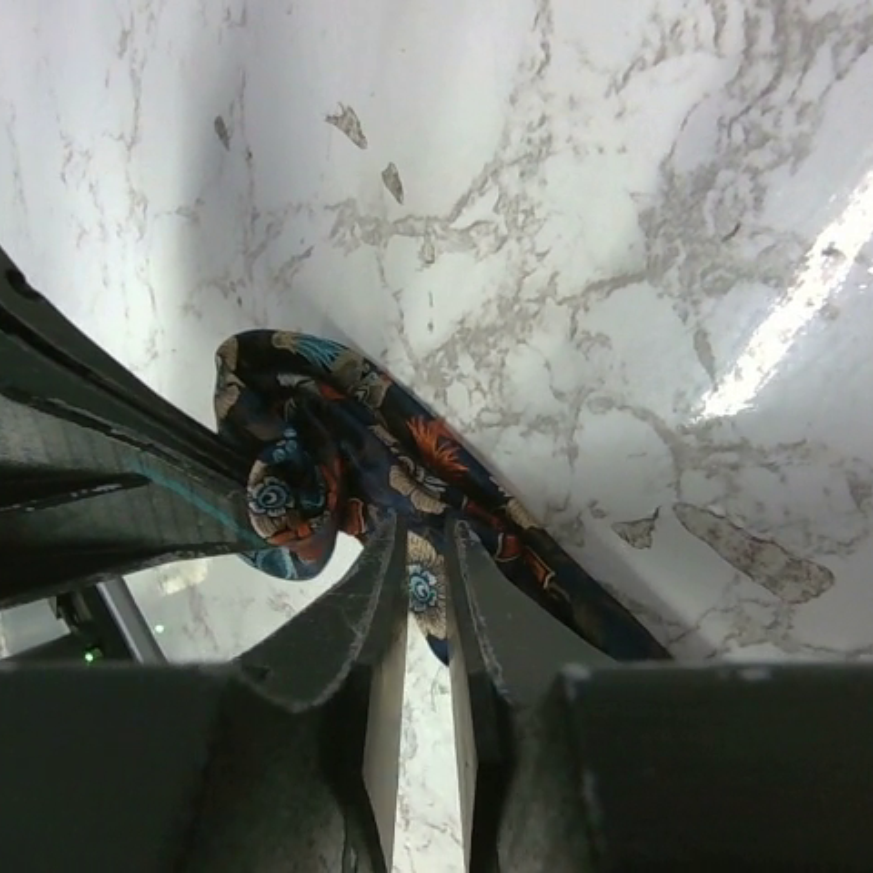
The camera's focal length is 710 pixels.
Q: How much more must the gripper move forward for its fingers to be level with the fabric at (351, 450)?
A: 1.1 inches
Q: Am I to the right of the fabric at (351, 450), meaning I should slide left?
A: Yes
